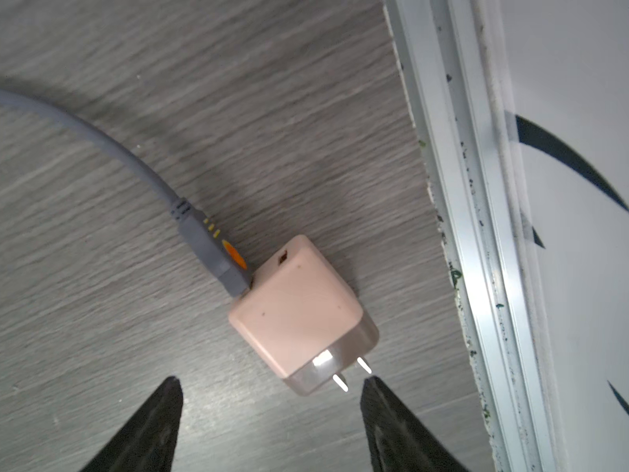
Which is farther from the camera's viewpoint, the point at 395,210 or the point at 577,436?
the point at 577,436

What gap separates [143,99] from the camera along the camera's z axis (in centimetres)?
9.3

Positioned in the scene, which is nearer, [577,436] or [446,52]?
[446,52]

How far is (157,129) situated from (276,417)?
0.144m

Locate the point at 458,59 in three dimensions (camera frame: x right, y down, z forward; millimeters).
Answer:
(55, -64, 113)

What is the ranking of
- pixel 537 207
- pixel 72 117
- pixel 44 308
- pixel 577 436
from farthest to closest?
pixel 577 436, pixel 537 207, pixel 44 308, pixel 72 117

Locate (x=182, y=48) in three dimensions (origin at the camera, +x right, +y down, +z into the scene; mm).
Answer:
(-49, -64, 91)

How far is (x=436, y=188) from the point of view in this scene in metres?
0.127

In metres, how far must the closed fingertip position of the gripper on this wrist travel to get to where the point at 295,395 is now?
0.052

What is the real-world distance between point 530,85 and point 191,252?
6.26 inches

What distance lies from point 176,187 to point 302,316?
0.230ft

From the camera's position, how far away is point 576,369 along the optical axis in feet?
0.575

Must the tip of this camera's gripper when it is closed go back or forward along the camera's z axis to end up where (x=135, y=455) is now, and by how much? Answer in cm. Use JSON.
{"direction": "back", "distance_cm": 4.1}

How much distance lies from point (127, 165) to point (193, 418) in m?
0.124

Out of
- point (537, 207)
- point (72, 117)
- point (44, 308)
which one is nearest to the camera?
point (72, 117)

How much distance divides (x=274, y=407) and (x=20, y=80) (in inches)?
6.87

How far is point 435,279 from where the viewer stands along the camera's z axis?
0.132 metres

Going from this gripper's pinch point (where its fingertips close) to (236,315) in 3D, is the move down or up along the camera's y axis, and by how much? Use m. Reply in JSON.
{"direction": "up", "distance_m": 0.024}

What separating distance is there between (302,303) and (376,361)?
0.065 metres

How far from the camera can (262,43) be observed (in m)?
0.096

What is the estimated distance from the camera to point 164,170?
10.0 centimetres

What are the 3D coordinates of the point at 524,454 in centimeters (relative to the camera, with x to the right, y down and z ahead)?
(12.5, 12.3, 17.9)

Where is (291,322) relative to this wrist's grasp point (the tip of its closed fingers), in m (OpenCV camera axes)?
(0.004, -0.021, 0.004)

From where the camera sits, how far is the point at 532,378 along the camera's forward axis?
16.8 centimetres

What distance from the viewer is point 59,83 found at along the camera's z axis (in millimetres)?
87

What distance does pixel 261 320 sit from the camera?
0.096 metres
